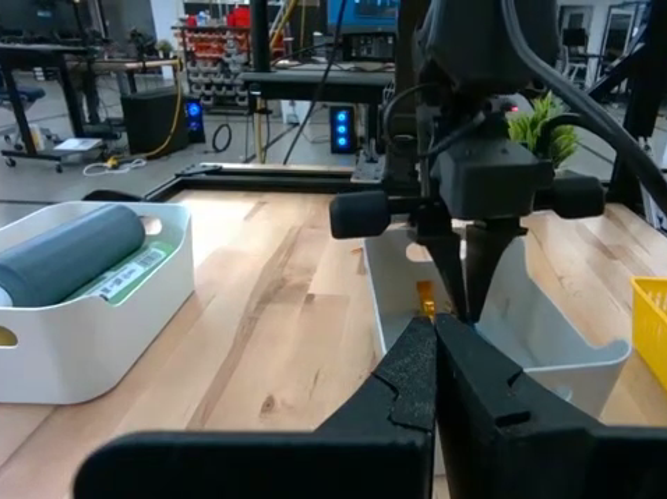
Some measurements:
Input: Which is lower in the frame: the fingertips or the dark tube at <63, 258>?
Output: the fingertips
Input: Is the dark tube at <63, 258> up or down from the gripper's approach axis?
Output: down
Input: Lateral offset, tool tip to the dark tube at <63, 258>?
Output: 10.2 inches to the left
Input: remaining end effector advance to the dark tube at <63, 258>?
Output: roughly 8.8 inches
